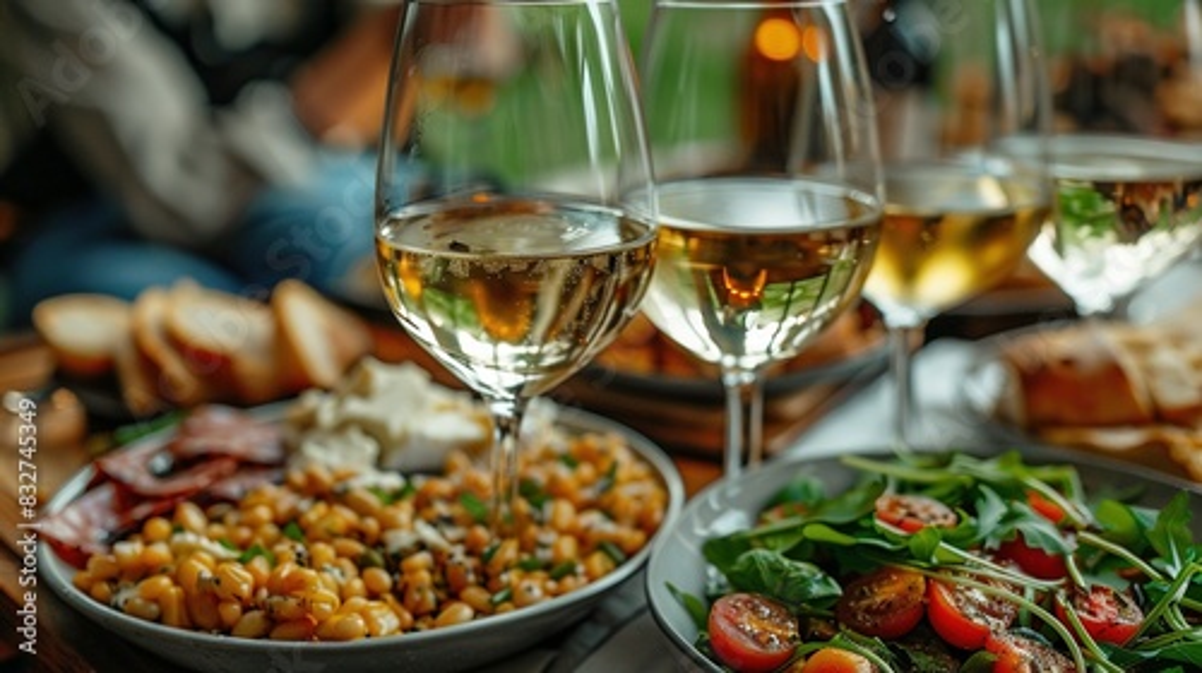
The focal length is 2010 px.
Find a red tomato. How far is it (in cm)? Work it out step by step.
Pixel: (965, 614)
Edge pixels: (929, 604), (1010, 623)
Apparent span = √((1010 - 929)² + (623 - 604)²) = 83 px
Actual span ≈ 3.0 cm
Distance = focal length × actual span / apparent span = 2010 × 3.0 / 83 = 72.7 cm
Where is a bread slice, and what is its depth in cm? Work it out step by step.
Pixel: (227, 342)
Edge pixels: (174, 289), (280, 392)
Apparent span = √((280 - 174)² + (392 - 289)²) = 148 px
Actual span ≈ 7.7 cm
Distance = focal length × actual span / apparent span = 2010 × 7.7 / 148 = 104.6 cm
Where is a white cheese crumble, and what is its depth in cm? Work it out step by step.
Pixel: (388, 421)
Edge pixels: (289, 424), (489, 421)
Apparent span = √((489 - 289)² + (424 - 421)²) = 200 px
Actual span ≈ 9.0 cm
Distance = focal length × actual span / apparent span = 2010 × 9.0 / 200 = 90.5 cm
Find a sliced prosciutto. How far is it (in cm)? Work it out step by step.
Pixel: (167, 479)
Edge pixels: (44, 537), (277, 426)
Apparent span = √((277 - 44)² + (537 - 426)²) = 258 px
Actual span ≈ 11.2 cm
Distance = focal length × actual span / apparent span = 2010 × 11.2 / 258 = 87.3 cm
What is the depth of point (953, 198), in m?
0.89
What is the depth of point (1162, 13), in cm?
97.3
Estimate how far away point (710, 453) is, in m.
0.99
